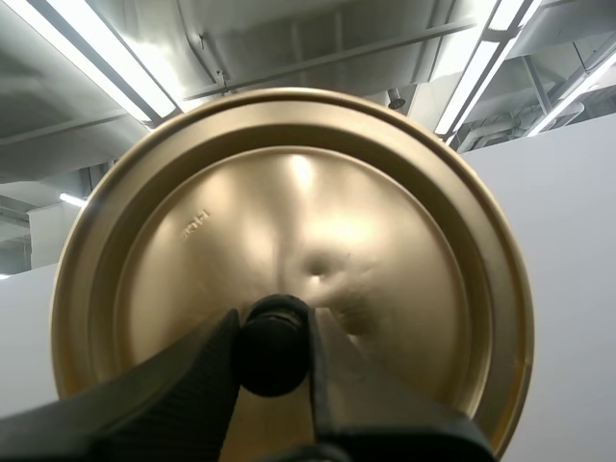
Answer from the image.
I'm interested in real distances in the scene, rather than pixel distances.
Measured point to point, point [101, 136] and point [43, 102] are 0.38 metres apart.
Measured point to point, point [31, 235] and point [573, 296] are 4.59 metres apart.
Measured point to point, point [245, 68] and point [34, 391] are 1.93 metres apart.
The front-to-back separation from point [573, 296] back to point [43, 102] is 1.69 metres.
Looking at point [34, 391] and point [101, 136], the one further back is point [101, 136].
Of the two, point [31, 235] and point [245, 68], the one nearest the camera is point [245, 68].
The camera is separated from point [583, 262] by 0.36 metres.
